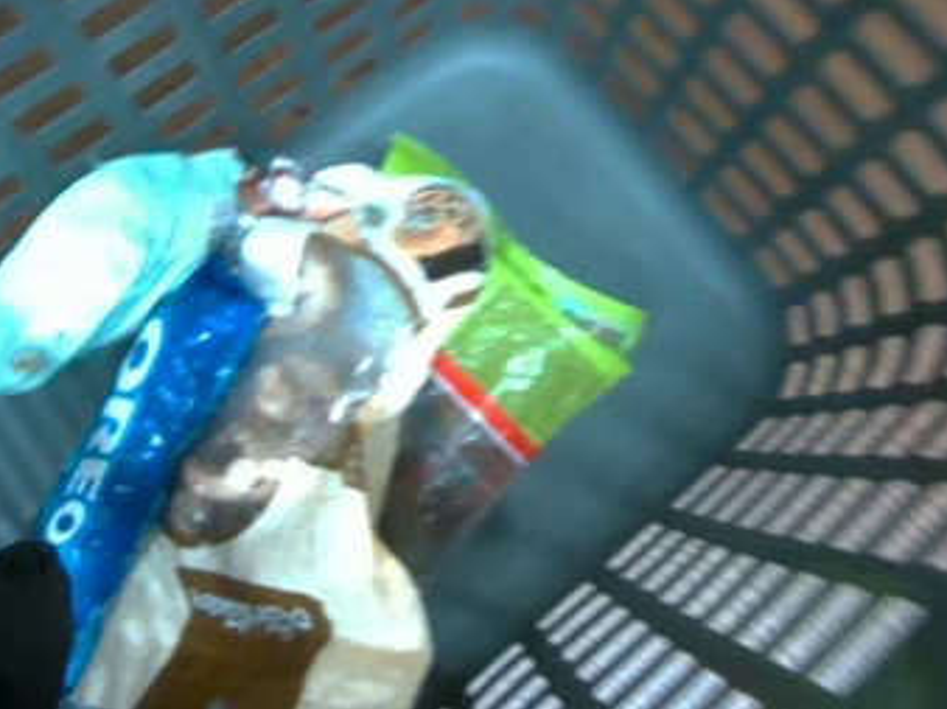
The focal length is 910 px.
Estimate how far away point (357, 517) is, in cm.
31.7
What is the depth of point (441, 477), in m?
0.362
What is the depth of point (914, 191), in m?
0.299
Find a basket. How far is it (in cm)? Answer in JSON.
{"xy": [883, 51], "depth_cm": 27.8}
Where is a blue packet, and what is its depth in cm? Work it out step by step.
Location: (200, 332)
Edge pixels: (83, 443), (170, 488)
Size in the image = √((170 − 83)² + (488 − 443)²) = 98 px
Real size ≈ 3.6 cm
Distance from the camera = focal length × real size ÷ size in the image = 910 × 3.6 ÷ 98 = 33.4 cm
